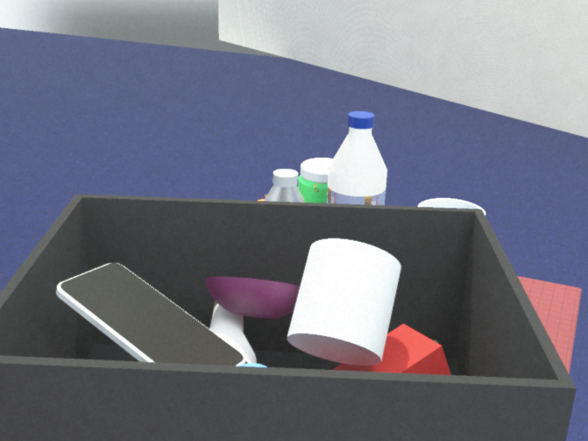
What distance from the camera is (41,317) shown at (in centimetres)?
66.3

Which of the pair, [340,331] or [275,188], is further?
[275,188]

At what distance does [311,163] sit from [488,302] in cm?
39.2

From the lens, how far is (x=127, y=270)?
26.30 inches

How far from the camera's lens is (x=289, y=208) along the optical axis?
773mm

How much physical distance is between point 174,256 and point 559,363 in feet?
1.322

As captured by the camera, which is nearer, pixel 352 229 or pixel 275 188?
pixel 352 229

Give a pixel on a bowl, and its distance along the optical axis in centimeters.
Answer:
(253, 296), 68.6 centimeters

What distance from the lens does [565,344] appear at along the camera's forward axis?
2.873 ft

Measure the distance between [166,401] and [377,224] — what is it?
0.331 meters

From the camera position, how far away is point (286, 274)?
0.801 metres

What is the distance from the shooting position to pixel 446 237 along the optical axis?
781 mm

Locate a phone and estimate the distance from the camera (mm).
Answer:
(144, 319), 619 mm

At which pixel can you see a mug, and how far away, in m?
[345,302], 0.634 m

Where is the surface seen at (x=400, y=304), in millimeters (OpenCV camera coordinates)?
(109, 86, 812)

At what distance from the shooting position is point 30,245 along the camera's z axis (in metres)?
2.596

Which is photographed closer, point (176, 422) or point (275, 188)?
point (176, 422)

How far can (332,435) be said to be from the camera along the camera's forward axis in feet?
1.707

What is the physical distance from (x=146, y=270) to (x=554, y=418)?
0.437 meters

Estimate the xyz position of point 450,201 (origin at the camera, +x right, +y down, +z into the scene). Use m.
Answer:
(0.188, -0.023, 0.954)
